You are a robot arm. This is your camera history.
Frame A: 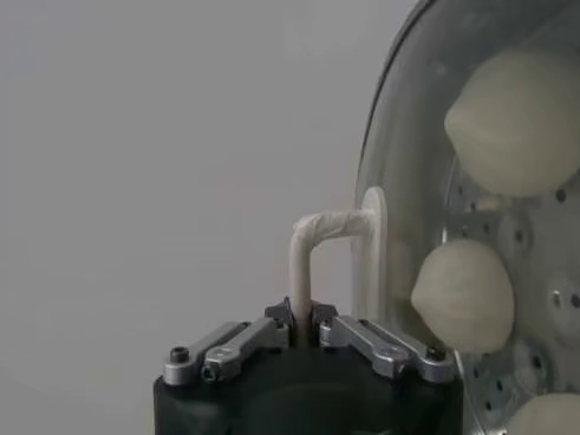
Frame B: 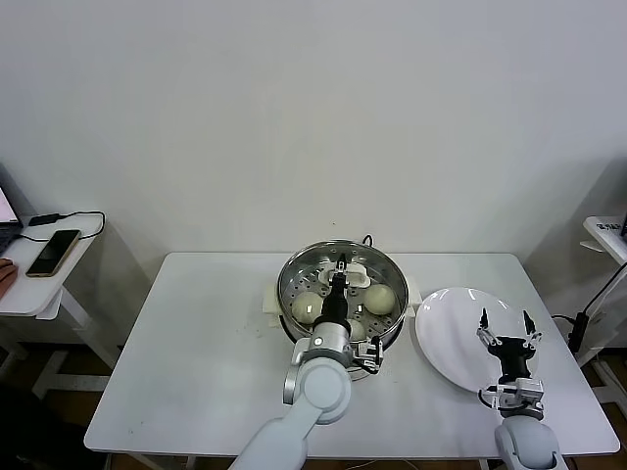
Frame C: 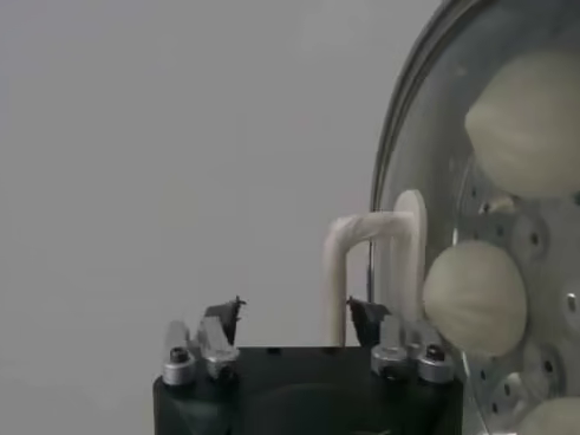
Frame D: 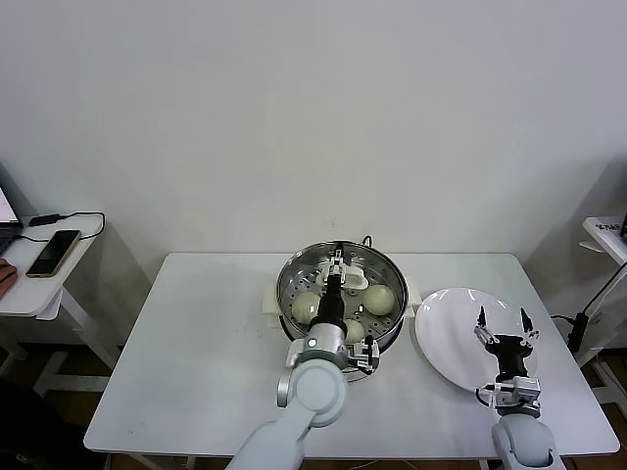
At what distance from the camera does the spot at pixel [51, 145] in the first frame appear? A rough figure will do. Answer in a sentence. Along the camera's viewing axis, the spot at pixel [51, 145] in the first frame is 435 mm out.
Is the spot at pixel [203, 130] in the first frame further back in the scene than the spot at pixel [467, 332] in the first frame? yes
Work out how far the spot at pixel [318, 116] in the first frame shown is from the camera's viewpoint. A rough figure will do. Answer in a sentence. The estimated depth of the spot at pixel [318, 116] in the first frame shown from the camera is 492 mm.
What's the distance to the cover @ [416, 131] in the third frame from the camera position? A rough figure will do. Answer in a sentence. The range from the camera to the cover @ [416, 131] in the third frame is 268 mm.
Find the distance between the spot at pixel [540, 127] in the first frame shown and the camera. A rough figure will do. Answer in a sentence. The camera is separated from the spot at pixel [540, 127] in the first frame shown by 183 mm.
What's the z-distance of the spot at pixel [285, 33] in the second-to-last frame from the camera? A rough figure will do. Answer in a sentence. The distance from the camera to the spot at pixel [285, 33] in the second-to-last frame comes out to 492 mm.
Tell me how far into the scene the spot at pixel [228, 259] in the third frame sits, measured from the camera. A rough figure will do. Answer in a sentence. The distance from the camera to the spot at pixel [228, 259] in the third frame is 459 mm.
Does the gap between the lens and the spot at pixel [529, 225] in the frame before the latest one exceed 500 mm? no
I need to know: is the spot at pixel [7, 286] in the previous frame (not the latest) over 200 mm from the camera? yes
